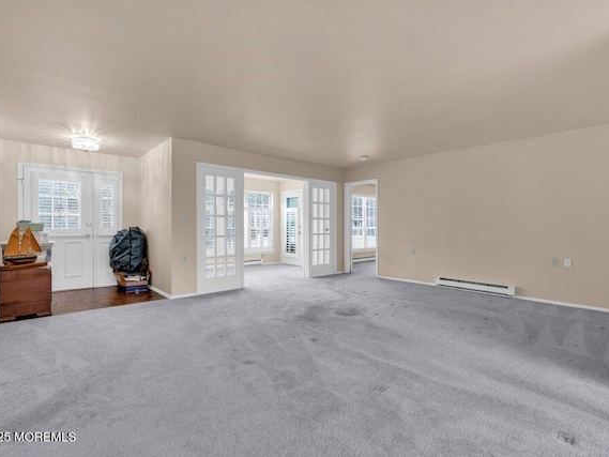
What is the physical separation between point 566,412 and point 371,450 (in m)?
1.30

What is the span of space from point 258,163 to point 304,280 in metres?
2.46

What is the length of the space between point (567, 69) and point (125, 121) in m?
4.74

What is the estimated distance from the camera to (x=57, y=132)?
4694mm

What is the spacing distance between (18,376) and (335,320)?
284 centimetres

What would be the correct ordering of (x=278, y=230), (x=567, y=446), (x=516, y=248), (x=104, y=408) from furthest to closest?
1. (x=278, y=230)
2. (x=516, y=248)
3. (x=104, y=408)
4. (x=567, y=446)

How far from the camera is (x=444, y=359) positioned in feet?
9.07

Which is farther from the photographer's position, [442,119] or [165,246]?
[165,246]

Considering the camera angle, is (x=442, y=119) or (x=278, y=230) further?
(x=278, y=230)

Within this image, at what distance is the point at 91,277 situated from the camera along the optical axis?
6032 mm

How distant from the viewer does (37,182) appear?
5.52 m

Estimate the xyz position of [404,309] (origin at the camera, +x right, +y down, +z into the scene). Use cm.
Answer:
(132, 108, 434)

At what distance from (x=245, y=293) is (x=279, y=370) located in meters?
2.95

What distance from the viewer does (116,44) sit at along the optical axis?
2.46m

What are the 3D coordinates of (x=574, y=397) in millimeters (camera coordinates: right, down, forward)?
(1788, 1120, 2143)

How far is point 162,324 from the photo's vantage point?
376 centimetres

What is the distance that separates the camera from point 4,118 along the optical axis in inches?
163

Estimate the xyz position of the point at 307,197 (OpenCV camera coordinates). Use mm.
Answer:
(75, -666, 7075)

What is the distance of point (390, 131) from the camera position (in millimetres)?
4592

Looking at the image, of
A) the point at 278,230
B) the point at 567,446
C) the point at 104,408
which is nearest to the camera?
the point at 567,446

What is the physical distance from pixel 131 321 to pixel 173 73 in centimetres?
278

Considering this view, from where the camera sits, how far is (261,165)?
20.2 ft

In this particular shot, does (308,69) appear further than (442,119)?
No
